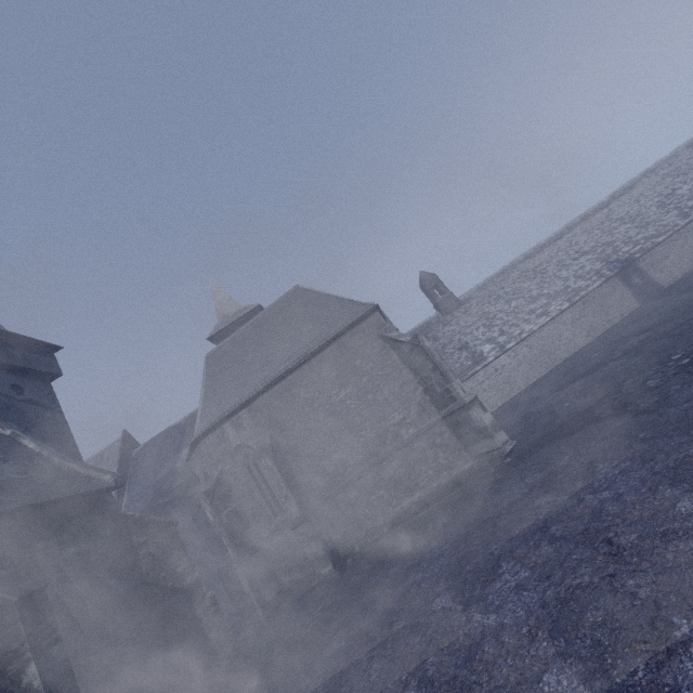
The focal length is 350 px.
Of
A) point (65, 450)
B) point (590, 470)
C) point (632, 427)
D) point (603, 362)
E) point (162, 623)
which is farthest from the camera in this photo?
point (603, 362)

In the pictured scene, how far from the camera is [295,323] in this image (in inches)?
675

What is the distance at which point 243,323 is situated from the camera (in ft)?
81.8

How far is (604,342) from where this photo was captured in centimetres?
2084

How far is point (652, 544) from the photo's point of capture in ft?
16.3

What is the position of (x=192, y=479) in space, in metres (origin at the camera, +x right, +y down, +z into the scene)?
(-8.98, 7.72, 20.16)

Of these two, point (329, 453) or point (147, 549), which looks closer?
point (147, 549)

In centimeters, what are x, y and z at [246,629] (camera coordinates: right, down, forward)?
(-398, 1124, 1376)

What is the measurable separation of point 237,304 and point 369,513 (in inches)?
725

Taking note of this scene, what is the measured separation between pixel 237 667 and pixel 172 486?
11.4 m

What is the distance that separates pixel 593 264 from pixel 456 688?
30691 millimetres

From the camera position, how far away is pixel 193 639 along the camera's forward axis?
1054 centimetres

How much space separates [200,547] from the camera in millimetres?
19266

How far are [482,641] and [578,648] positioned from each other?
1.58 metres

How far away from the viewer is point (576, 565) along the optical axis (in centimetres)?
554

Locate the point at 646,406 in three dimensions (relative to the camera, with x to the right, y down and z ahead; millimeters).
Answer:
(7961, 1592, 9180)

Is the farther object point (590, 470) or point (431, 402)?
point (431, 402)

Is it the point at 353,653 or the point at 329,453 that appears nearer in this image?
the point at 353,653

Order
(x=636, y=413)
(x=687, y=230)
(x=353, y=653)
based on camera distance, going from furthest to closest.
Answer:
(x=687, y=230), (x=636, y=413), (x=353, y=653)

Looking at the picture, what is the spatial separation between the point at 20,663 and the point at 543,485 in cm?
1161

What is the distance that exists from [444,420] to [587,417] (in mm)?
4592

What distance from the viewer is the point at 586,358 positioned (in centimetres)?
1994

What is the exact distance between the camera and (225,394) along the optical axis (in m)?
16.6
